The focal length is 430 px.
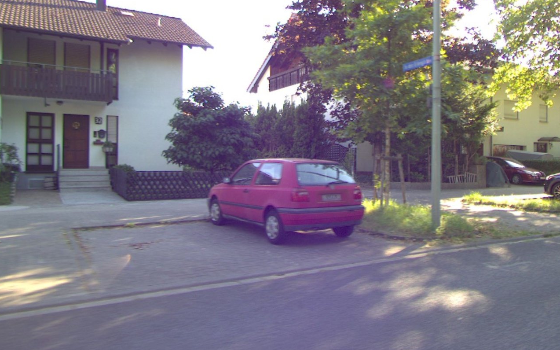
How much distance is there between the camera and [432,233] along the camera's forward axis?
7974mm

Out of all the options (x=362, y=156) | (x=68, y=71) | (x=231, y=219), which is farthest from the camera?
(x=362, y=156)

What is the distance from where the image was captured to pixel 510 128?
31.2m

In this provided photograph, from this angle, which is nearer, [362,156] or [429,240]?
[429,240]

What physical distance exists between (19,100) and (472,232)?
16.0 metres

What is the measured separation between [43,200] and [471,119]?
730 inches

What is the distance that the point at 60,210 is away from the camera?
1050cm

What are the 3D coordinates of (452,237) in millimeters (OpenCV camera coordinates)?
(3072, 1066, 7796)

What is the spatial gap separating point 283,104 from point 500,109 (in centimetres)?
1635

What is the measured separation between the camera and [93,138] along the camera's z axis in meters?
17.4

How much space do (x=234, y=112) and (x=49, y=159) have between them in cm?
743

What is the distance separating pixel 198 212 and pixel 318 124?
13.9 m

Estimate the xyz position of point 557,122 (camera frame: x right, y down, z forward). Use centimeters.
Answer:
(2215, -401, 3440)

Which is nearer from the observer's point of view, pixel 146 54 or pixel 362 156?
pixel 146 54

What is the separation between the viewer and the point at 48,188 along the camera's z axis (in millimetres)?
15690

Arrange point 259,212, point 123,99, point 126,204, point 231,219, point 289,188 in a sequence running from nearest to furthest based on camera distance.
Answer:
point 289,188 < point 259,212 < point 231,219 < point 126,204 < point 123,99

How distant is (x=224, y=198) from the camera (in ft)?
28.9

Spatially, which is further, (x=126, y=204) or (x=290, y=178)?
(x=126, y=204)

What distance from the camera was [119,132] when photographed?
1796 centimetres

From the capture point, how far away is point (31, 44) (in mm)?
16290

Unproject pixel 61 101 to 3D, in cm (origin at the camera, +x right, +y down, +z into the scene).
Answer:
(-853, -276, 1684)

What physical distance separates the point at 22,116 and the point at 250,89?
2061 centimetres

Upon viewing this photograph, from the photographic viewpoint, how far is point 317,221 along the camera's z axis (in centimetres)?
710
